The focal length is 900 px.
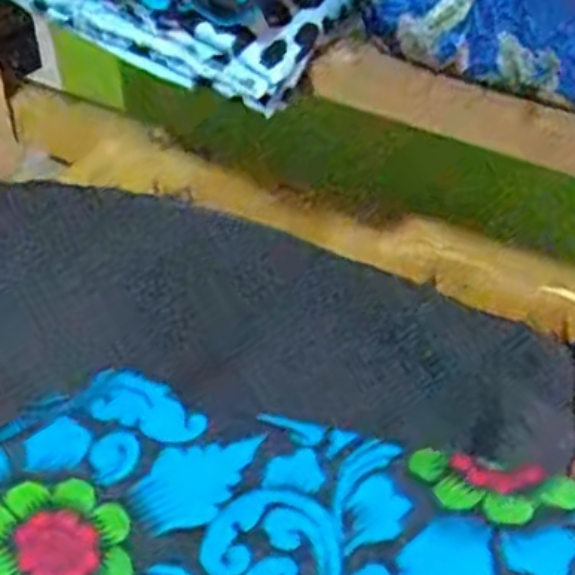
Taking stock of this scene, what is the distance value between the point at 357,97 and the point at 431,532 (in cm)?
23.6

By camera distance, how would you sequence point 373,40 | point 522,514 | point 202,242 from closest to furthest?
point 522,514 → point 373,40 → point 202,242

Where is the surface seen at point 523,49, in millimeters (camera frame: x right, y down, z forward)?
(120, -120, 448)

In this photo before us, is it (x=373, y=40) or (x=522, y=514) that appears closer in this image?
(x=522, y=514)

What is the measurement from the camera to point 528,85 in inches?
18.06

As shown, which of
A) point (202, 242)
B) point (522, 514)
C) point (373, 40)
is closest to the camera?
point (522, 514)

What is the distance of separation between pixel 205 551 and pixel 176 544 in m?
0.016

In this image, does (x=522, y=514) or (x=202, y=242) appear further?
(x=202, y=242)

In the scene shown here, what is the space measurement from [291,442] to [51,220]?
33.7 cm

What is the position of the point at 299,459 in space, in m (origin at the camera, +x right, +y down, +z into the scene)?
(0.007, 0.087, 0.459)

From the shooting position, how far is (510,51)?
451 mm

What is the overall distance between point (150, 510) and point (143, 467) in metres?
0.026

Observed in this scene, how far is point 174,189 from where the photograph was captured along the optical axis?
761 mm

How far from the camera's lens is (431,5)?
17.81 inches

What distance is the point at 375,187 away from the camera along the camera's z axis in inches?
28.89

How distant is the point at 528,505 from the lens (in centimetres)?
39.1

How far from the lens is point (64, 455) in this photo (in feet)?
1.608

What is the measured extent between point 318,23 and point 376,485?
0.249 meters

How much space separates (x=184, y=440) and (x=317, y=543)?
0.340 ft

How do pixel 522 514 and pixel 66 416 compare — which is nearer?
pixel 522 514

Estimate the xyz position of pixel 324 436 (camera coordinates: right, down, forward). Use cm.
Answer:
(2.0, 7.8, 47.7)

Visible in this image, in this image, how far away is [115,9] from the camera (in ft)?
1.612

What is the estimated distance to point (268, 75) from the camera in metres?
0.469
